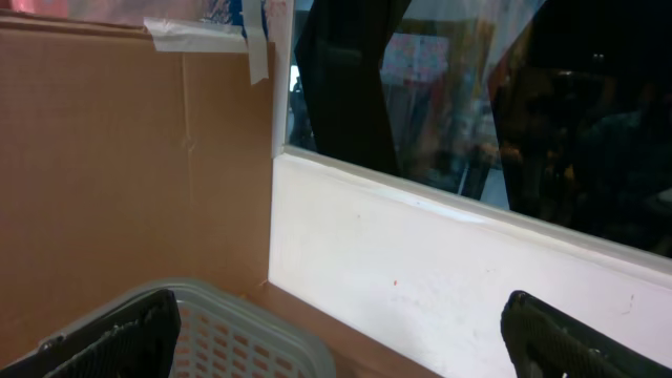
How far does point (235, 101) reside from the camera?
2.141 ft

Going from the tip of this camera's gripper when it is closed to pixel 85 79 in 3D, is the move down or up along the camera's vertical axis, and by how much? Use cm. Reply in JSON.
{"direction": "up", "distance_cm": 17.5}

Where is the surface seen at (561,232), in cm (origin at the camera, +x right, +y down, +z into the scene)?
(35.9, 7.0, 54.5)

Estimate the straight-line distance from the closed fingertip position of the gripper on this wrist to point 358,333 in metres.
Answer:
0.77

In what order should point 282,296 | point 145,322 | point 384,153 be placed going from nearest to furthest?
point 145,322
point 384,153
point 282,296

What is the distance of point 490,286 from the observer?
61.3 centimetres

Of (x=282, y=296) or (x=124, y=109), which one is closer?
(x=124, y=109)

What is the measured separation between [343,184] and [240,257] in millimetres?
309

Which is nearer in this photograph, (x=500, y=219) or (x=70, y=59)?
(x=70, y=59)

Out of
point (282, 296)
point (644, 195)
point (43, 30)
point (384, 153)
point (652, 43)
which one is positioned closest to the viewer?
point (43, 30)

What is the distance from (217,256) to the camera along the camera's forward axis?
2.415 feet

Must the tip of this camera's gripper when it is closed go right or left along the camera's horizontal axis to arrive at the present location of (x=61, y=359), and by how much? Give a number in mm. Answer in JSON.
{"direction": "left", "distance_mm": 48}

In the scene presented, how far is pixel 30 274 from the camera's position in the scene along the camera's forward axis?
448 mm

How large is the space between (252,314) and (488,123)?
0.47m

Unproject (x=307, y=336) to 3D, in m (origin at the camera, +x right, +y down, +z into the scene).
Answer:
(-0.038, 0.179, 0.415)

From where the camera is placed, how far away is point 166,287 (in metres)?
0.47

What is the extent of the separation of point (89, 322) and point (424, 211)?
0.53 m

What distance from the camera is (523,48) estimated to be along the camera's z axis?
0.51 metres

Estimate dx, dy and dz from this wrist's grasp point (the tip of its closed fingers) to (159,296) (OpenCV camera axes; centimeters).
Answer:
(-4.6, -0.6, -0.7)

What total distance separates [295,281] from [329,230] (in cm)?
19.9

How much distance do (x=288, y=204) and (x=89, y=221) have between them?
0.41 metres

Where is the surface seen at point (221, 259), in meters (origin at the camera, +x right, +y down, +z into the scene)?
(-0.258, 0.155, 0.749)

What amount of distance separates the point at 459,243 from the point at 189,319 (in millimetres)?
464

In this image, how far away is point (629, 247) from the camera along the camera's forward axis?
0.51 m

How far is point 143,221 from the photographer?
22.13 inches

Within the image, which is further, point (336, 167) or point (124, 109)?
point (336, 167)

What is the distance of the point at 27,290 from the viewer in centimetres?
45.1
